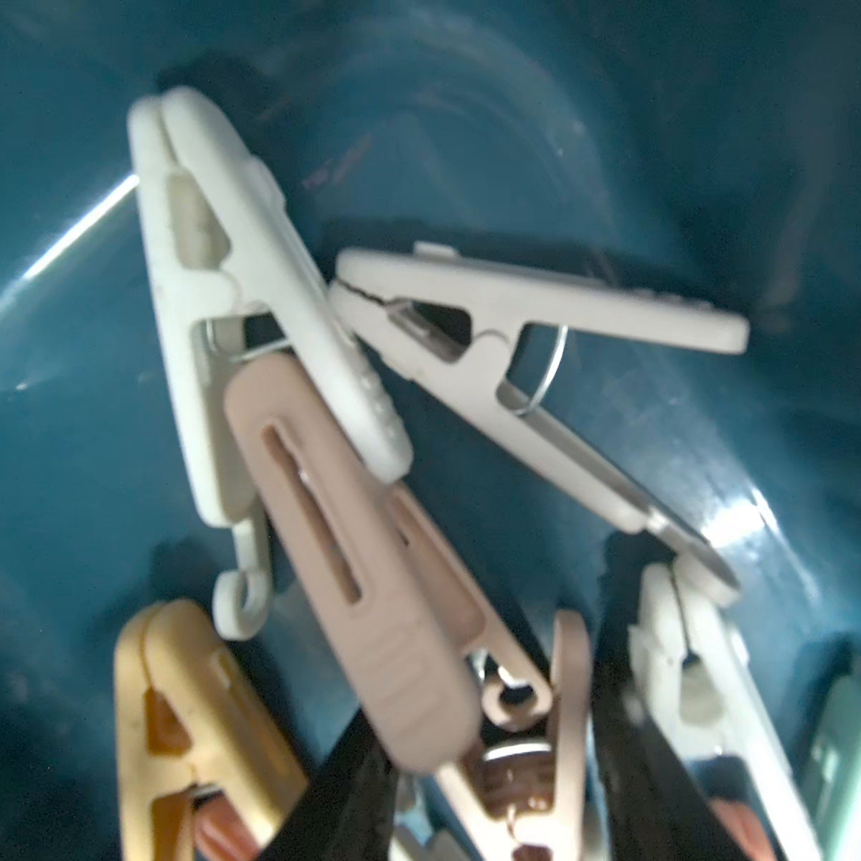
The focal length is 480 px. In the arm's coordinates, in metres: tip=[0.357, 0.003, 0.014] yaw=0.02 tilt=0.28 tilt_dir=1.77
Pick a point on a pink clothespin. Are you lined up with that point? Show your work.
Pink clothespin: at (520, 790)
Spot straight below the gripper: (489, 695)
Gap right in the picture ≈ 0.006 m
Gap up in the picture ≈ -0.011 m
Picture right, in the arm's axes = (cos(yaw), sin(yaw)) = (cos(0.02), sin(0.02)) = (1.000, 0.020)
Picture up, in the arm's axes = (-sin(yaw), cos(yaw)) = (-0.020, 1.000)
Move = gap right * picture right + gap up * picture up = 0.006 * (1.000, 0.020) + (-0.011) * (-0.020, 1.000) = (0.006, -0.011) m
Target = tip + move = (0.357, 0.003) + (0.006, -0.011) = (0.363, -0.008) m
Distance to move = sqrt(0.006^2 + (-0.011)^2) = 0.013 m
Lined up (within 0.02 m)? 0.013 < 0.02, so yes
